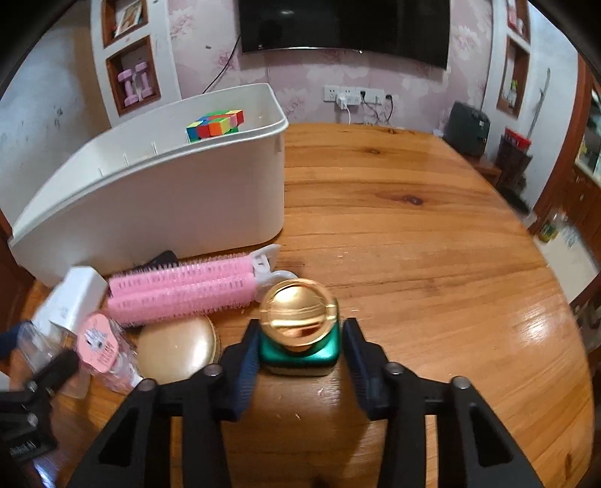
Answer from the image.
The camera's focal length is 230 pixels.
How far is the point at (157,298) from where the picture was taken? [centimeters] About 9.4 cm.
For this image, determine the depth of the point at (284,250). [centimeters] About 16.5 cm.
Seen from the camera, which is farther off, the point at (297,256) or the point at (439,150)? The point at (439,150).
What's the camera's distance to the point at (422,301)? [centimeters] About 13.6 cm.
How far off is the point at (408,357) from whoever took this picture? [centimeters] About 11.4 cm.
